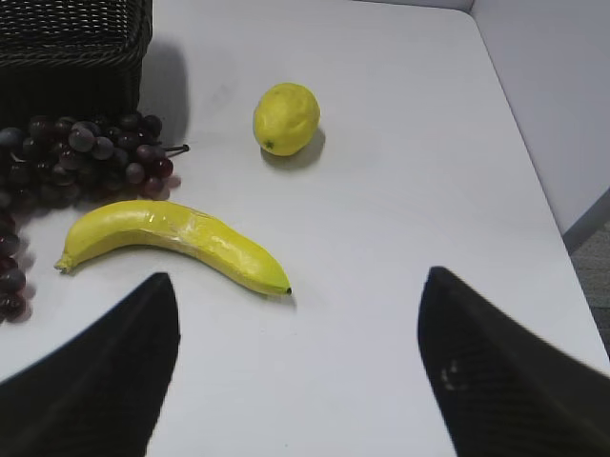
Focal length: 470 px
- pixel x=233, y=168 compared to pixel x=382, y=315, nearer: pixel x=382, y=315
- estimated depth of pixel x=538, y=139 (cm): 48.7
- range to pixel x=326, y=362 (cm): 34.5
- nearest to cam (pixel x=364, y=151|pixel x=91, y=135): pixel x=91, y=135
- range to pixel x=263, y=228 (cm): 41.1
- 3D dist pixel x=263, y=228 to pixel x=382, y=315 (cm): 12.5
